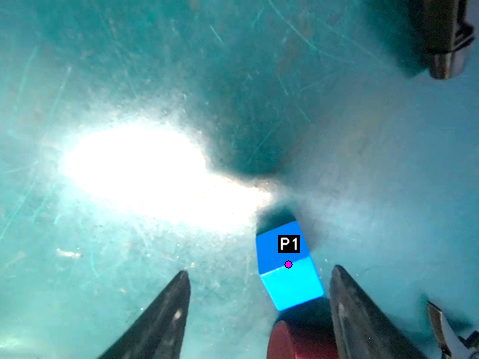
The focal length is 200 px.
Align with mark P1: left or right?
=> Right.
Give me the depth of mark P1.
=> 10.7 cm.
